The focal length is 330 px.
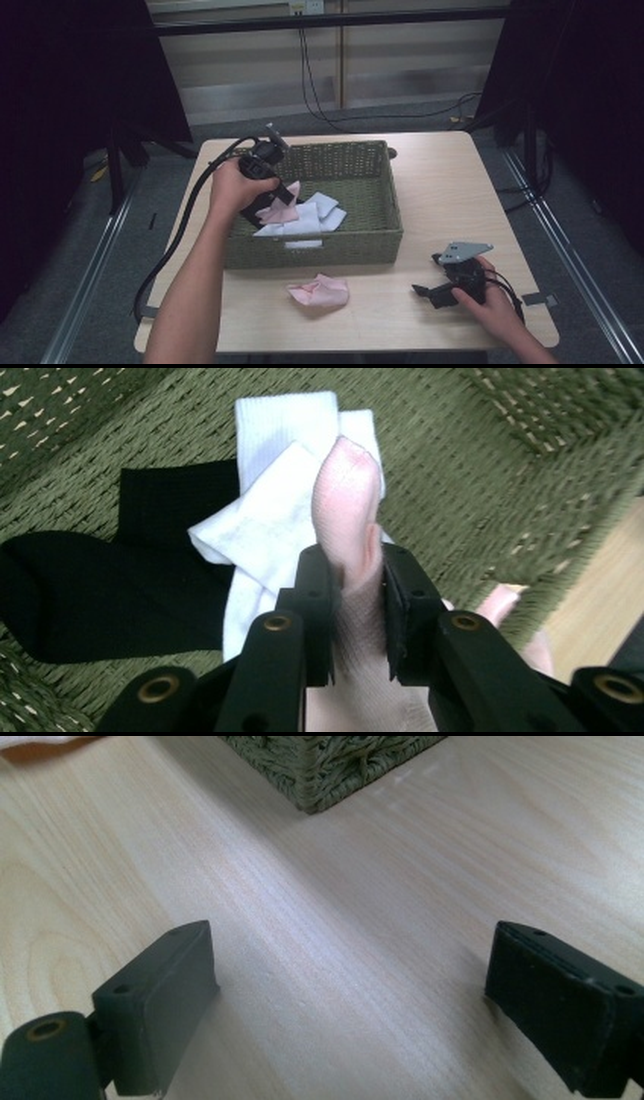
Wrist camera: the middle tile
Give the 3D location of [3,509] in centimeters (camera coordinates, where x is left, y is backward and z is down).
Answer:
(19.5, -20.0, -2.5)

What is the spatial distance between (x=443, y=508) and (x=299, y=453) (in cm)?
12.6

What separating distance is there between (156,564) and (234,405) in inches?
4.81

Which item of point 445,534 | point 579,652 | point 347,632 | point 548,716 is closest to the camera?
point 548,716

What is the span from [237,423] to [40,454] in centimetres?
12.4

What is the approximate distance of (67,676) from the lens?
0.201m

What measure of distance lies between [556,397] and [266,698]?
11.26 inches

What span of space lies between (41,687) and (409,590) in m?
0.226

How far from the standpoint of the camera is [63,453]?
209 mm

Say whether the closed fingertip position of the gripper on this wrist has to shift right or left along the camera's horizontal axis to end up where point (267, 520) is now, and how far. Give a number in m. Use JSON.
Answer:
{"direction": "left", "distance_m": 0.042}

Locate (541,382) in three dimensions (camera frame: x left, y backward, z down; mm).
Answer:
(-157, -235, -121)

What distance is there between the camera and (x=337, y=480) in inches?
3.71

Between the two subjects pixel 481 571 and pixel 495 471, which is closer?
pixel 481 571

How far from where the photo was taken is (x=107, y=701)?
205 mm

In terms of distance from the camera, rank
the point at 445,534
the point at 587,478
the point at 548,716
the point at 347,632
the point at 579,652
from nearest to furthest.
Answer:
the point at 548,716 → the point at 347,632 → the point at 587,478 → the point at 445,534 → the point at 579,652

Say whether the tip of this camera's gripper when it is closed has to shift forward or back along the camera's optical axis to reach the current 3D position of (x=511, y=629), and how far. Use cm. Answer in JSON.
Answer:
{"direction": "forward", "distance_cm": 2.9}

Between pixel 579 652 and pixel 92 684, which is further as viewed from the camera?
pixel 579 652

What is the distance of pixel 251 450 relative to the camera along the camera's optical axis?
220 mm

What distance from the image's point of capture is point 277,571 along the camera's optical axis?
205 millimetres

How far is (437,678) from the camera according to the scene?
0.243 ft

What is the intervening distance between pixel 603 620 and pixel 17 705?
42.4 centimetres

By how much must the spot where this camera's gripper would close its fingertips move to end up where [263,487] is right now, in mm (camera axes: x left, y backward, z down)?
(45, -85, -46)

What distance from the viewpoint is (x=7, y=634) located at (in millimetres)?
194

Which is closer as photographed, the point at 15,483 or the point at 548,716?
the point at 548,716

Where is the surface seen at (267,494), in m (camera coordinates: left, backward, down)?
(0.033, -0.199, -0.034)

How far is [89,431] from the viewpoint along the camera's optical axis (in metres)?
0.213

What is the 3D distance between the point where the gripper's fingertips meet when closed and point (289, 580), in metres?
0.099
